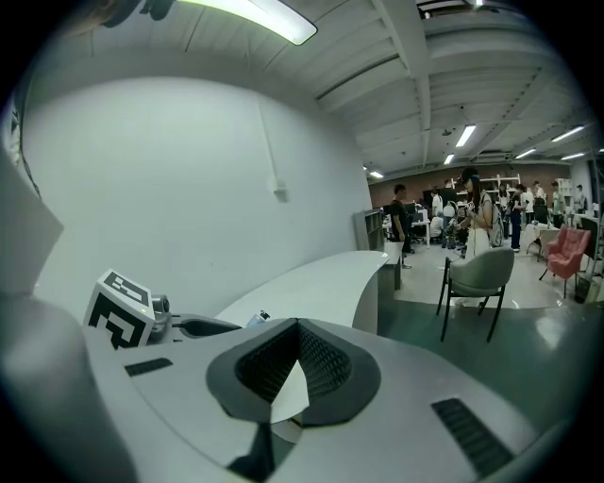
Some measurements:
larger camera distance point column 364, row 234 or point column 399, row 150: point column 399, row 150
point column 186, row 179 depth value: 1.8 ft
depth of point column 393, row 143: 8.6 ft
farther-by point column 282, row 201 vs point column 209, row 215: 1.0 ft
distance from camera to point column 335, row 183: 4.7 ft
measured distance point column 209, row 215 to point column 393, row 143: 13.4 ft
